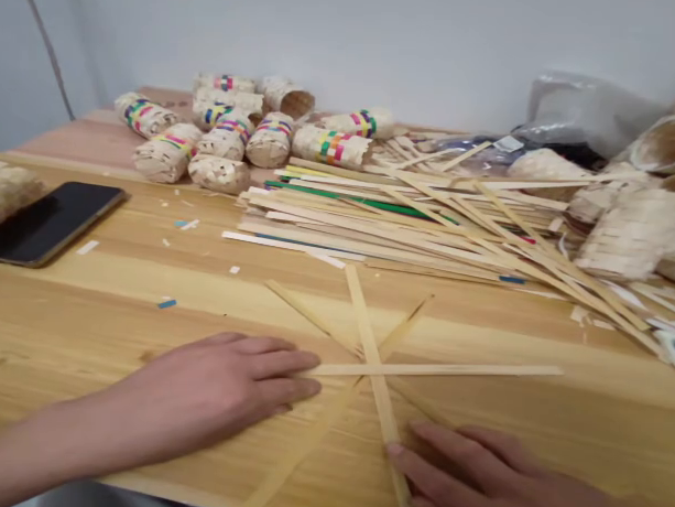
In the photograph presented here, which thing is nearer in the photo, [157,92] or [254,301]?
[254,301]

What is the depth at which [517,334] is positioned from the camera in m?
0.329

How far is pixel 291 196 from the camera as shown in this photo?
42.9 cm

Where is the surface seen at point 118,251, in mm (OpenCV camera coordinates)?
(-228, -4, 343)

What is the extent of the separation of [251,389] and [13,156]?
547 mm

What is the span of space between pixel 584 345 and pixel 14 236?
60.8 centimetres

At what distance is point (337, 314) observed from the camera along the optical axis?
314 mm

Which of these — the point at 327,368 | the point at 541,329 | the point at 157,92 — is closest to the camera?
the point at 327,368

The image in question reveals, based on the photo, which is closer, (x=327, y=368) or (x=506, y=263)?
(x=327, y=368)

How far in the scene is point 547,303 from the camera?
37.1 centimetres

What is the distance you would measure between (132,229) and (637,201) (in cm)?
51.4

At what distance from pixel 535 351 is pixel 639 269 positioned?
0.504 ft

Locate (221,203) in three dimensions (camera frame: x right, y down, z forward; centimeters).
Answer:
(-14.7, -8.2, 43.6)

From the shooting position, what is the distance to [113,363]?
0.243m

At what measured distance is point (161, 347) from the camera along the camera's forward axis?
0.859 feet

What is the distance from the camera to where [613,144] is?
1.937 feet

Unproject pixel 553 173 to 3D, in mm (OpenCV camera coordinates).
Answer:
(279, -136, 504)

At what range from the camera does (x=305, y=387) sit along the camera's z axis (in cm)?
22.7

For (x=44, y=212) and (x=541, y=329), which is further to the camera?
(x=44, y=212)

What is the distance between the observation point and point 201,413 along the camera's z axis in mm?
171

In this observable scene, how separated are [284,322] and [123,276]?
167 mm

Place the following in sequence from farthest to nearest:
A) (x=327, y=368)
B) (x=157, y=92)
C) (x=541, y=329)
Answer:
(x=157, y=92)
(x=541, y=329)
(x=327, y=368)

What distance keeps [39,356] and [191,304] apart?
123 mm
